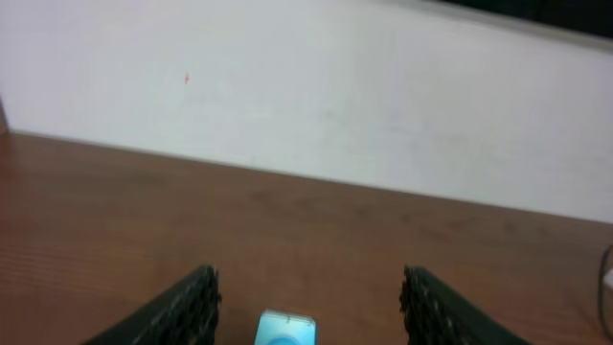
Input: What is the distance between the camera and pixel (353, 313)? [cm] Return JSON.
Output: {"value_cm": 39.6}
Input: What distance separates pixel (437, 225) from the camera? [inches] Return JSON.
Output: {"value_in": 24.2}
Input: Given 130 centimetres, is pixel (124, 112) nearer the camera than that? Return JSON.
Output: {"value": true}
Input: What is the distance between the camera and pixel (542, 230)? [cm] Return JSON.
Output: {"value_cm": 68.4}
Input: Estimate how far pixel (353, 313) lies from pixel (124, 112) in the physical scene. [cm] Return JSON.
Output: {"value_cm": 56.2}
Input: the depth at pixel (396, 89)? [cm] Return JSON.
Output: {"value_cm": 59.8}
